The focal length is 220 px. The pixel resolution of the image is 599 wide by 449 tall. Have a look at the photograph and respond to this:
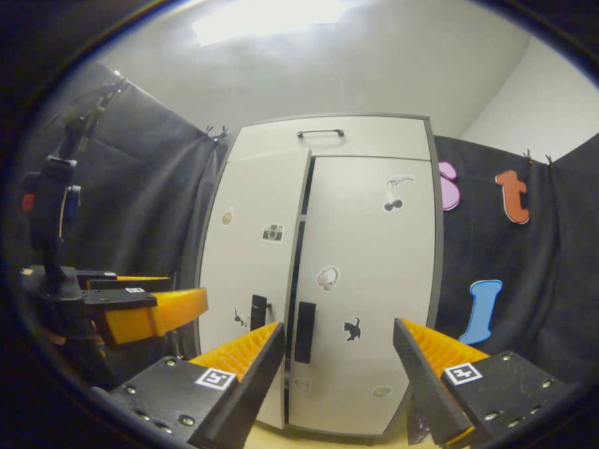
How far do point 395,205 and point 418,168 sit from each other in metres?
0.118

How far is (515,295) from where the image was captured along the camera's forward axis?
0.470 m

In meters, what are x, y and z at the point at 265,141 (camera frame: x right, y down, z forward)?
(-0.101, -0.259, 0.552)

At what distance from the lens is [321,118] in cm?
53.7

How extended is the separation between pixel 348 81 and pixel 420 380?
2.093 metres

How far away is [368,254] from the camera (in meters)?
0.388

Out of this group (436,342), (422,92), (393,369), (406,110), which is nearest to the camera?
(436,342)

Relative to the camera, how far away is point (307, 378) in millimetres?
354

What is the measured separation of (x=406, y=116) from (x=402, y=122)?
44 millimetres

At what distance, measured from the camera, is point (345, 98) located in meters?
1.695

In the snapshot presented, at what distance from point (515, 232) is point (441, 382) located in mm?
910

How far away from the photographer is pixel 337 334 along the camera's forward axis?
36.3 centimetres

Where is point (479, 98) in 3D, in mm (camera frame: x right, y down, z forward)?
(1469, -1308, 1054)

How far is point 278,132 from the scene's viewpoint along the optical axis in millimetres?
552

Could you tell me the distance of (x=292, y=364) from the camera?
0.372 metres

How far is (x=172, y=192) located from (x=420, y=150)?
2.861ft

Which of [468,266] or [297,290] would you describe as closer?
[297,290]

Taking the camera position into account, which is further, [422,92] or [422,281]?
[422,92]

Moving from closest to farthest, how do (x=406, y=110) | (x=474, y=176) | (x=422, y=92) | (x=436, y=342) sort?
(x=436, y=342), (x=474, y=176), (x=422, y=92), (x=406, y=110)

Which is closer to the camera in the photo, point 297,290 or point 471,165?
point 297,290

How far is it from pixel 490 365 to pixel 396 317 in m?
0.334

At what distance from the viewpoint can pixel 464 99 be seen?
45.82 inches

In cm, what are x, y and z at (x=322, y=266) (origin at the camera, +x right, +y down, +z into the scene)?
(4.5, 9.3, 41.1)
